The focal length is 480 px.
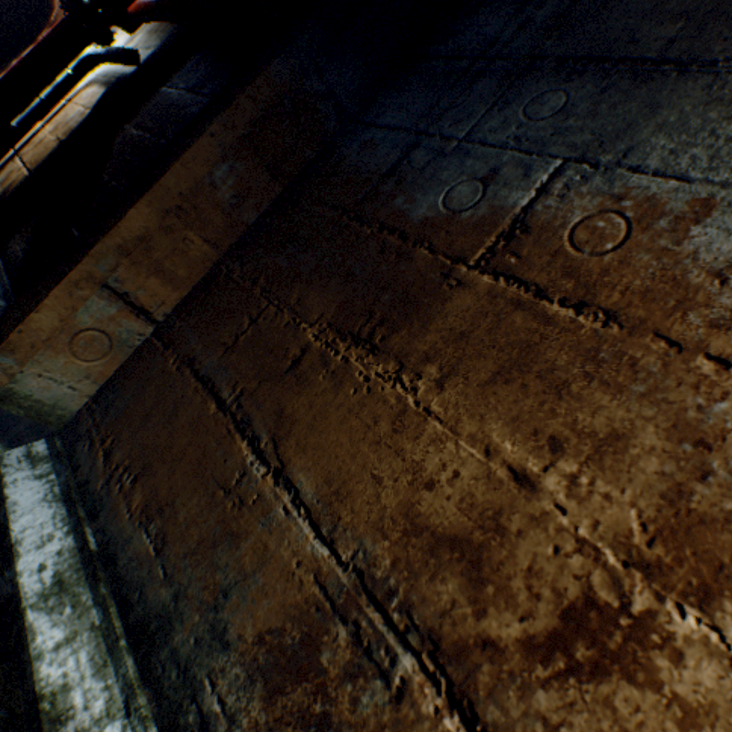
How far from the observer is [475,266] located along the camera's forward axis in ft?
3.53

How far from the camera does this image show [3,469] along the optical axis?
4.76ft

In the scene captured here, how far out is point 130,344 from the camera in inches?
62.8

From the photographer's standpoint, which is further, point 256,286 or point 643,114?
point 256,286

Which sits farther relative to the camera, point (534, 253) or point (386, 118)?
point (386, 118)

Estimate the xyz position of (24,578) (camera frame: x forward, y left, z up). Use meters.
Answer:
(1.15, 0.80, -0.50)

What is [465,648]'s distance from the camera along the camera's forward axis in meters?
0.71

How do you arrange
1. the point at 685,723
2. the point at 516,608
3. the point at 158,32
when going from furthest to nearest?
the point at 158,32, the point at 516,608, the point at 685,723

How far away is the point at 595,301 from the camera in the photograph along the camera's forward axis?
891 millimetres

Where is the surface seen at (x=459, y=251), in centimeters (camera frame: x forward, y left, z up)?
(112, -22, 27)

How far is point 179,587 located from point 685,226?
123 cm

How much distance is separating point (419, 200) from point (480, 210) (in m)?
0.20

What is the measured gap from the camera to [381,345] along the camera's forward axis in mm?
1094

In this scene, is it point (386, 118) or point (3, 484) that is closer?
point (3, 484)

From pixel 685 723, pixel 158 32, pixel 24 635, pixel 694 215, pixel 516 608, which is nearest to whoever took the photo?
pixel 685 723

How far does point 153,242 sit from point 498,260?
3.45 ft

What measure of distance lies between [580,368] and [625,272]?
0.70ft

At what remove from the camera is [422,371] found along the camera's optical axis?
100cm

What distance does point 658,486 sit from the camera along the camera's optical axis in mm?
695

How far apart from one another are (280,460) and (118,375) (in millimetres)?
815

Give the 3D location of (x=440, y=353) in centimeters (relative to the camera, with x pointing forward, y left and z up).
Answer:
(100, -16, 3)

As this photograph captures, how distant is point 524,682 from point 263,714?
0.44 m

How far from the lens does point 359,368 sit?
1093mm
